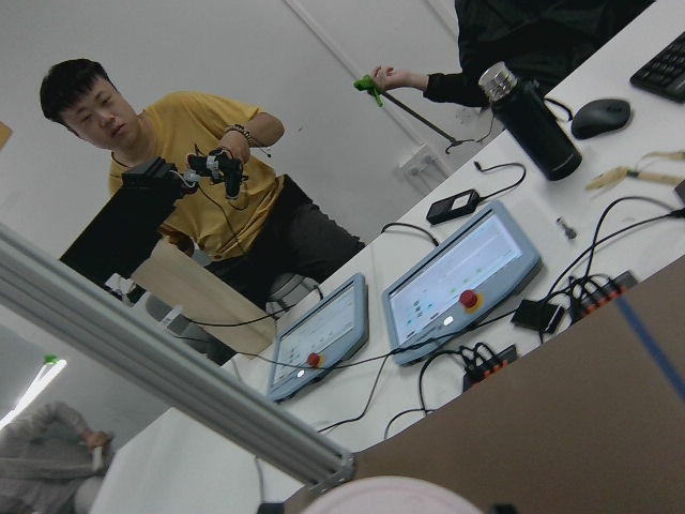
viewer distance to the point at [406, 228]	118.3 cm.
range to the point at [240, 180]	123.8 cm.
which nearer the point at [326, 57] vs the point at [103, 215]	The point at [103, 215].
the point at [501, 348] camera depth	72.9 cm.
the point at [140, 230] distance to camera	116.8 cm.
